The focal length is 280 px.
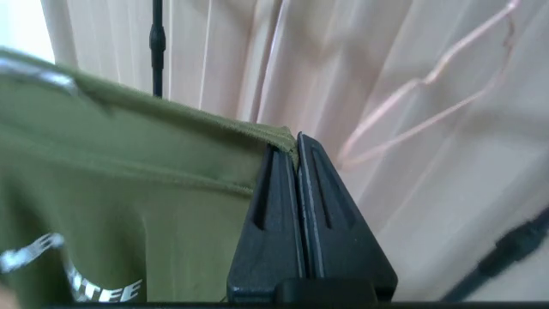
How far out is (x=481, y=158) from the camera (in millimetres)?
650

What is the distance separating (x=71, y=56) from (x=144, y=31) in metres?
0.458

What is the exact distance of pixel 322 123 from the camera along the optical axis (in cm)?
79.2

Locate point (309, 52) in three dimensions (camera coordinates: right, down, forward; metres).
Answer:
(0.093, -0.256, 0.704)

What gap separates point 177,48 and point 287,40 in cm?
36.5

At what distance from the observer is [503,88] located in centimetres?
56.5

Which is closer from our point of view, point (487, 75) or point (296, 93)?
point (487, 75)

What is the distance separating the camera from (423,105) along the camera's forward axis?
65.0 cm

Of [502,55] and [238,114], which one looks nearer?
[502,55]

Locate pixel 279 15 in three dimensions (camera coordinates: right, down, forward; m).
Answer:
(0.017, -0.342, 0.688)

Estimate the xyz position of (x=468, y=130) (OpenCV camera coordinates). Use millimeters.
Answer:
(449, -54, 633)

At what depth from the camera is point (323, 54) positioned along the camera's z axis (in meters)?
0.691

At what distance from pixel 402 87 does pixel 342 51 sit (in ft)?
0.537

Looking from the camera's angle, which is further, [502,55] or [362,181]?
[362,181]

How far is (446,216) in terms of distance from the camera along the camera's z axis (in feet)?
2.513

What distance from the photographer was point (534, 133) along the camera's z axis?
0.581 m

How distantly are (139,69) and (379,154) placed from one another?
0.864 meters

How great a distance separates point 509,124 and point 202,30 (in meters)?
0.795

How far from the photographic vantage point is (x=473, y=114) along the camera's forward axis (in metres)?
0.610

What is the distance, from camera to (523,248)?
0.332 m

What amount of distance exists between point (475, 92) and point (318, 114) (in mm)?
361
